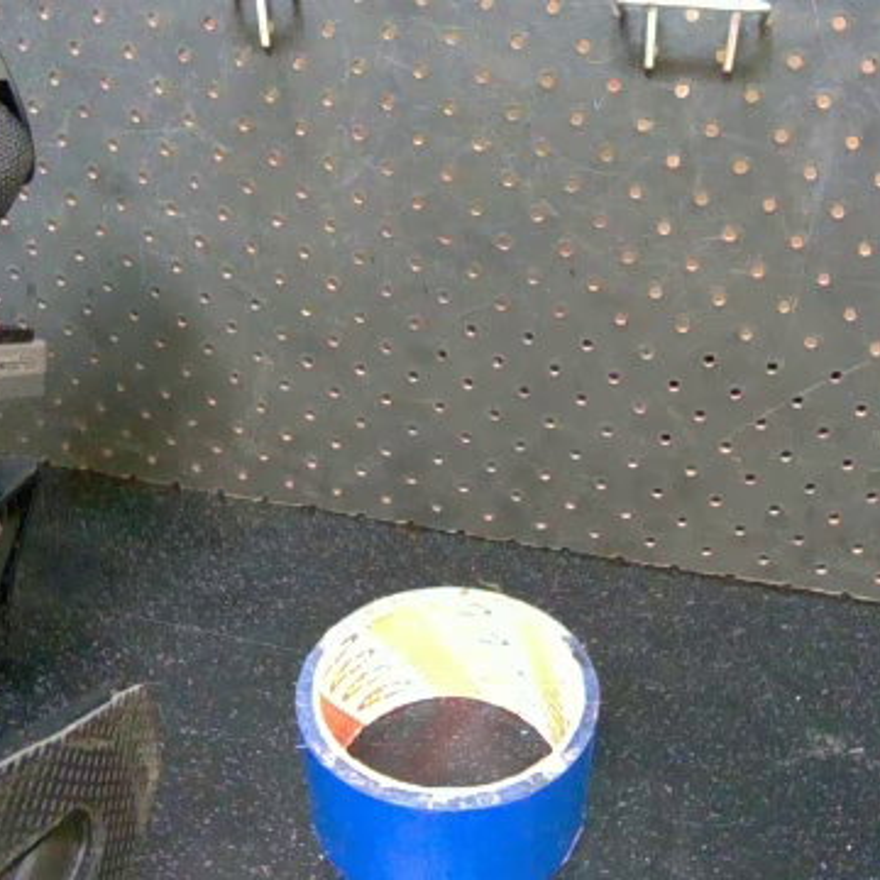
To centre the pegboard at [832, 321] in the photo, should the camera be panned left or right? right
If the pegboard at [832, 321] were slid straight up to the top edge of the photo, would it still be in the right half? yes
